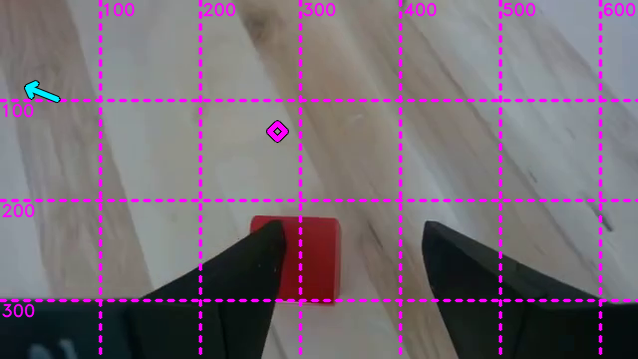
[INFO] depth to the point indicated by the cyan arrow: 6 inches
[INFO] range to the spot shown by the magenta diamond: 6 inches
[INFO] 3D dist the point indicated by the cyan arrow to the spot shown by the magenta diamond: 5 inches
